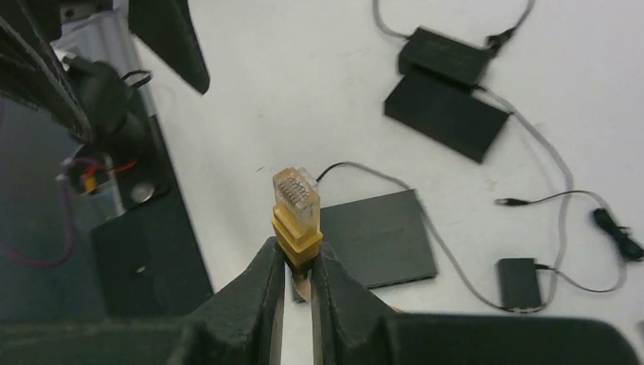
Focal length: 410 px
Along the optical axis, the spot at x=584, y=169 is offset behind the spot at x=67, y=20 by 241 millimetres.
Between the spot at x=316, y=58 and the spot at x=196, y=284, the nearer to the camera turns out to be the spot at x=196, y=284.
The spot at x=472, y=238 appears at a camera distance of 465 millimetres.
